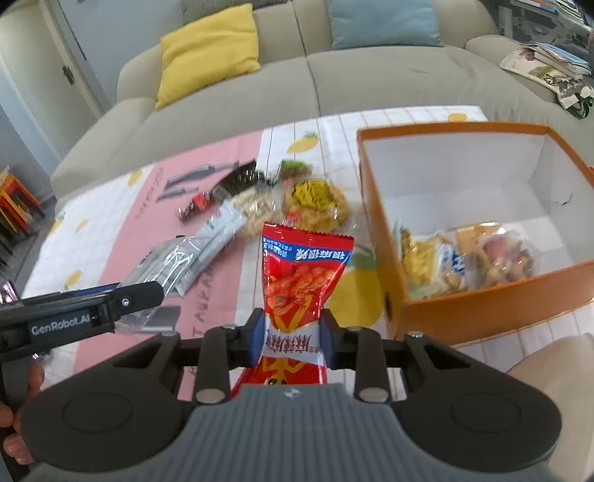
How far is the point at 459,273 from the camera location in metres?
0.23

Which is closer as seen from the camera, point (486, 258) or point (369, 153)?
point (486, 258)

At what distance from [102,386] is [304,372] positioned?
9.2cm

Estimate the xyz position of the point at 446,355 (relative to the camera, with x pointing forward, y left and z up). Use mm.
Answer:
(73, -48, -33)

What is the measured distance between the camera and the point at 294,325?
0.13m

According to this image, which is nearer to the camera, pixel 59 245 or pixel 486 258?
pixel 486 258

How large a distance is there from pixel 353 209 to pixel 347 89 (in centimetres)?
45.2

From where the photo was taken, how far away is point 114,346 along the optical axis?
0.32m

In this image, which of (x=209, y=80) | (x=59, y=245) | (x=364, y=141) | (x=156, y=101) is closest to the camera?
(x=364, y=141)

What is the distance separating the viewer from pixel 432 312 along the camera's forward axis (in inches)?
6.66

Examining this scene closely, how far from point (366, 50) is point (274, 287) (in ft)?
3.42

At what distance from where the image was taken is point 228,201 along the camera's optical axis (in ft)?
1.31

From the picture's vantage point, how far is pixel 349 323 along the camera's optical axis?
0.28 m

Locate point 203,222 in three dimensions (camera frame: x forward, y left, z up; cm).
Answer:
(43.3, 14.5, 4.5)

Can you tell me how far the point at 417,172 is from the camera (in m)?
0.33

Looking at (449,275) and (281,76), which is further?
(281,76)

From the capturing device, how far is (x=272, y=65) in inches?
35.07

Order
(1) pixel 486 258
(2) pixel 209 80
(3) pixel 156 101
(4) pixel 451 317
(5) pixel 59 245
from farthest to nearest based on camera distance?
1. (3) pixel 156 101
2. (2) pixel 209 80
3. (5) pixel 59 245
4. (1) pixel 486 258
5. (4) pixel 451 317

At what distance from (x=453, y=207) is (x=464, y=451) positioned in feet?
1.19

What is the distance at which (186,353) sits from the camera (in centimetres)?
8.3

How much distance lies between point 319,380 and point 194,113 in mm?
869

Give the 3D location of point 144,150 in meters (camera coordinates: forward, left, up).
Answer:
(0.718, 0.450, 0.302)

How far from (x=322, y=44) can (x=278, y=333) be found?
1241mm
